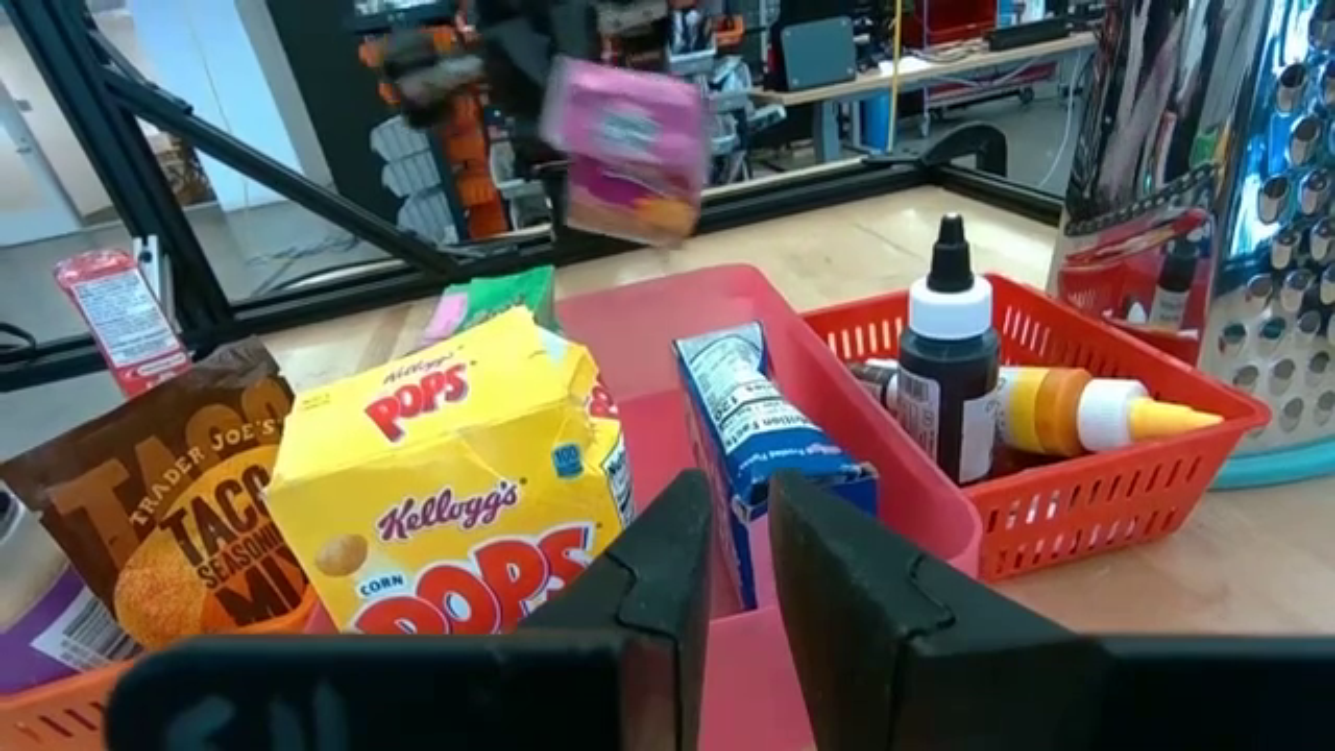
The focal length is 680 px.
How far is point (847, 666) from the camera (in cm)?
7.1
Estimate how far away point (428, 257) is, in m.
0.635
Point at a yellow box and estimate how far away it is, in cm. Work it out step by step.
Location: (451, 482)
Opposite edges: (298, 554), (620, 427)
Size in pixels = √((620 - 298)² + (554 - 427)²) = 346 px
Actual size ≈ 7.1 cm
Depth = focal length · actual size / size in pixels = 680 · 7.1 / 346 = 14.0 cm
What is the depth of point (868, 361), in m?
0.321
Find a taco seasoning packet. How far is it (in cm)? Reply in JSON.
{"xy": [140, 487], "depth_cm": 18.0}
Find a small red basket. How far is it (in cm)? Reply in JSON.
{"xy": [1081, 507], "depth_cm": 22.0}
